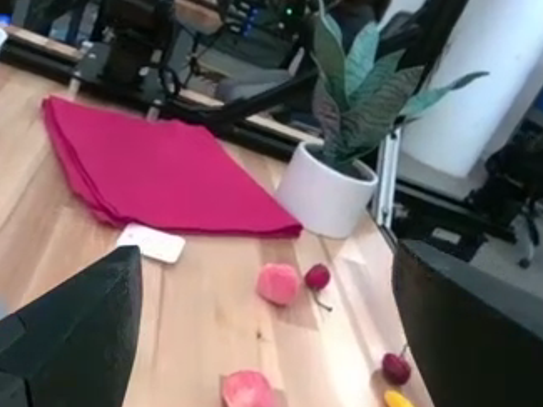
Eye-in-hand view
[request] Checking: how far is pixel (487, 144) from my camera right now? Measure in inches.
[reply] 199 inches.
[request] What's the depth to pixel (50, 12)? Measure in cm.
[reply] 247 centimetres.
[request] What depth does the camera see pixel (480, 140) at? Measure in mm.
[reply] 4897 millimetres.
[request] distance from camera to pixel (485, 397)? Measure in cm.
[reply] 8 centimetres.
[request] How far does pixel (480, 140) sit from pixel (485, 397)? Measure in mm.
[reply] 5164 millimetres.
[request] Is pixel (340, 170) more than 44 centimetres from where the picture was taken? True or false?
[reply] True.
